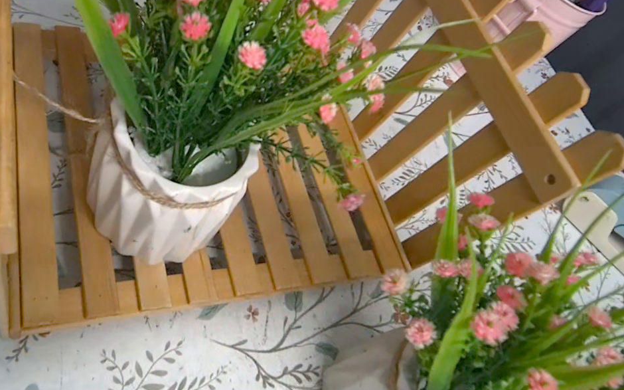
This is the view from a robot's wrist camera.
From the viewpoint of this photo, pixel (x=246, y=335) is 29.9 centimetres away.
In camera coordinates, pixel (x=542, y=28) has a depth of 29.8 centimetres.
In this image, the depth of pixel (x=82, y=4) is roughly 16.1 centimetres.
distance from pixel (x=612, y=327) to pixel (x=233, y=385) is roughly 18.6 centimetres
